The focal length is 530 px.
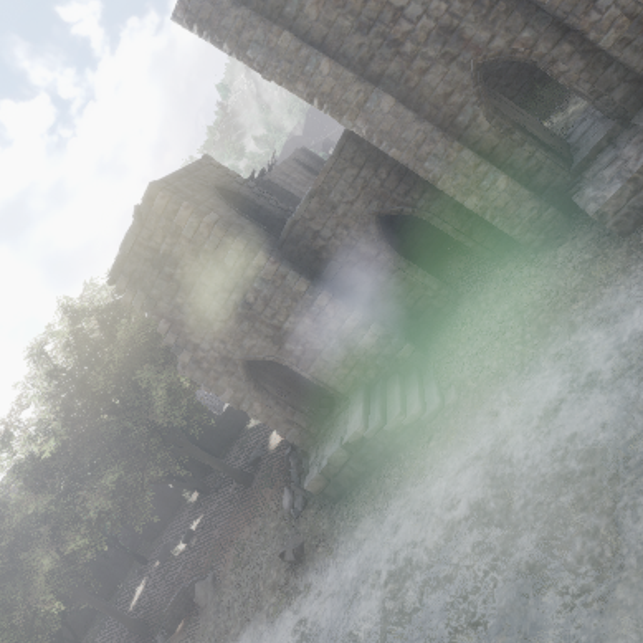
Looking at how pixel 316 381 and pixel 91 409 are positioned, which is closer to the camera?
pixel 316 381

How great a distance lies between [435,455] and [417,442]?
3.40 ft

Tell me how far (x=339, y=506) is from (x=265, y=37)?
48.9 ft

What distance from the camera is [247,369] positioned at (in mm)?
19513

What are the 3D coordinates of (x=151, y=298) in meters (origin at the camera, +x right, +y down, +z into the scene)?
(-6.16, -0.85, 18.46)

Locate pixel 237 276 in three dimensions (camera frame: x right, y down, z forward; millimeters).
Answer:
(-2935, -1547, 17761)

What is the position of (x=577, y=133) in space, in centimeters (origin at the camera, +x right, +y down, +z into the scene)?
(786, -590, 1692)

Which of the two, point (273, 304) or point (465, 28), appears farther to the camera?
point (273, 304)

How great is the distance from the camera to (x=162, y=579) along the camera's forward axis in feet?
96.5

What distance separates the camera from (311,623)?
54.2 feet

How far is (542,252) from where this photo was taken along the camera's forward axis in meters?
16.1

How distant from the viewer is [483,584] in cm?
1214

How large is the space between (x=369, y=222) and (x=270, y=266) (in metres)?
3.60

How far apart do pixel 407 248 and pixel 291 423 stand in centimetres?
817

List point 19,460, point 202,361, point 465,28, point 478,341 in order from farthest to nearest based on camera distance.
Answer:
point 19,460 → point 202,361 → point 478,341 → point 465,28

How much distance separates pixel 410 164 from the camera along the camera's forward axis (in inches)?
607

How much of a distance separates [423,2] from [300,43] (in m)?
3.39

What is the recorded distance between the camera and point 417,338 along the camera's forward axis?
62.7 ft

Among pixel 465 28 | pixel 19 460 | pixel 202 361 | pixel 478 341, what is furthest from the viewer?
pixel 19 460

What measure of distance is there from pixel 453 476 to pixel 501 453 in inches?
61.2

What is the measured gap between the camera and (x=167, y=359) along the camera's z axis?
21860 millimetres

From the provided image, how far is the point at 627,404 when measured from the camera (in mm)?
11589

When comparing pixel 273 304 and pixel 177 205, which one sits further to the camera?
pixel 273 304
